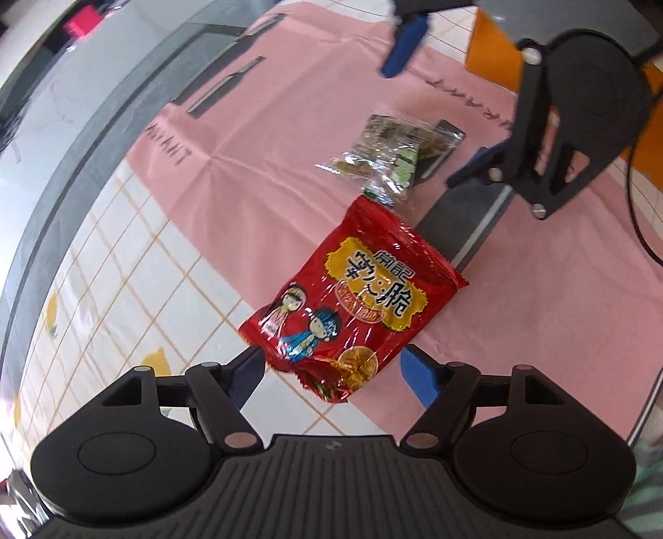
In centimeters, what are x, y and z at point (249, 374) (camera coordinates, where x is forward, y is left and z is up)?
(11.5, 3.3, -3.9)

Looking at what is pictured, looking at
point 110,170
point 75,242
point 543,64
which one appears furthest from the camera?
point 110,170

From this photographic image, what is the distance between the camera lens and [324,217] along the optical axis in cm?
22.0

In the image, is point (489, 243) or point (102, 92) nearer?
point (489, 243)

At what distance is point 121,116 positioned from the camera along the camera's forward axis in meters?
0.886

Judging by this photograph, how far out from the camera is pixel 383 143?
184 millimetres

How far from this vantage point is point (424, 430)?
0.208 ft

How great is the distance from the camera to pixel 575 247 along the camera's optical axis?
0.612ft

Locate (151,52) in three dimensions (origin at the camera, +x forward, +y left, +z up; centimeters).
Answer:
(96.3, 83.4, 103.1)

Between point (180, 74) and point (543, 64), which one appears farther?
point (180, 74)

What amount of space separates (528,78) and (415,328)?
0.470 ft

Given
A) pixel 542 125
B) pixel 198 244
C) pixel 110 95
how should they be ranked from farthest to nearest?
pixel 110 95 > pixel 198 244 > pixel 542 125

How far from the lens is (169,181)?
248mm

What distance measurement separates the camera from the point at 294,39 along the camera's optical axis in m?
0.267

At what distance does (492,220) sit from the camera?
0.201 metres

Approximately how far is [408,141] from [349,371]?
14.3 centimetres

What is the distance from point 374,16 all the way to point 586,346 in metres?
0.392

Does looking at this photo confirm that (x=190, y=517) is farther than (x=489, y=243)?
No

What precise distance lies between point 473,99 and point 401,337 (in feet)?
0.713

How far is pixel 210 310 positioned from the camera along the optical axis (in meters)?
0.219

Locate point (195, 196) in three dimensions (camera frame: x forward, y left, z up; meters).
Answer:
(0.239, 0.116, 0.067)

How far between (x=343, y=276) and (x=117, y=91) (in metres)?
1.464

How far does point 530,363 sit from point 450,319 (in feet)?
0.229
